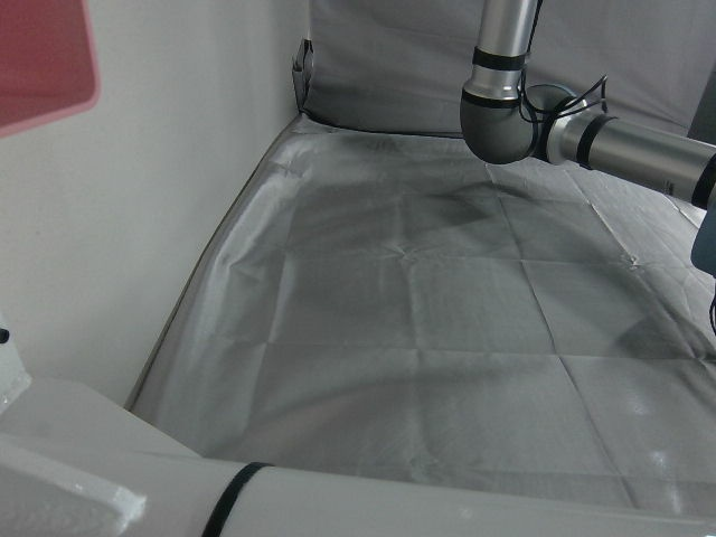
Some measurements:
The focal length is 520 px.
Relative to the camera, the point at 234,151 sits at a depth of 0.77 metres.
Relative to the camera, the point at 102,479 sits at a depth of 0.22 metres.
Relative to the camera, the point at 495,135 sits at a depth of 0.82 metres.
Relative to the camera, the point at 226,520 sits at a depth of 0.23 metres.
Relative to the camera, the point at 497,412 sits at a depth of 0.56 metres.
Relative to the camera, the point at 457,252 sits at a depth of 0.81 metres.
